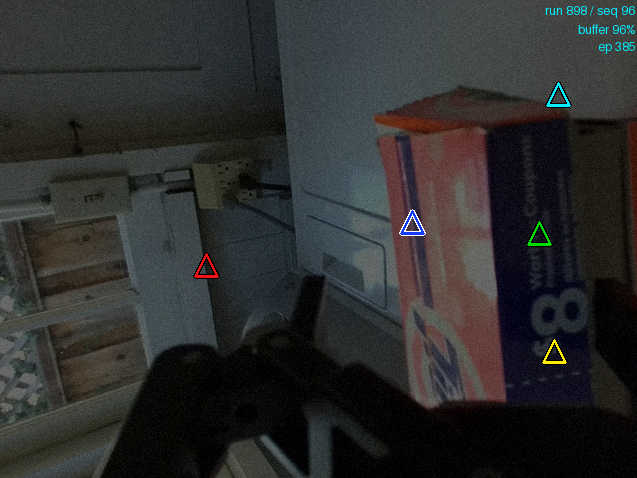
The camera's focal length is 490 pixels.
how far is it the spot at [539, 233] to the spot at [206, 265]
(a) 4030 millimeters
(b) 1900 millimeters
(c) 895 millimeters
(c) 895 millimeters

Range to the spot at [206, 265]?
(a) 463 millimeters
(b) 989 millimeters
(b) 989 millimeters

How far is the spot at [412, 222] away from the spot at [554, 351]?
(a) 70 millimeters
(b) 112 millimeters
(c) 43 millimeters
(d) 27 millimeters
(a) 70 millimeters

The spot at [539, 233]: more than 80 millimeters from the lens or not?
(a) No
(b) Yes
(b) Yes

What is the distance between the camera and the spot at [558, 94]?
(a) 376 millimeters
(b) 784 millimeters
(a) 376 millimeters

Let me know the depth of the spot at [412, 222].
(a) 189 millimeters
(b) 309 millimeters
(a) 189 millimeters

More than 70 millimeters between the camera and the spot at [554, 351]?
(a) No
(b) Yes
(b) Yes

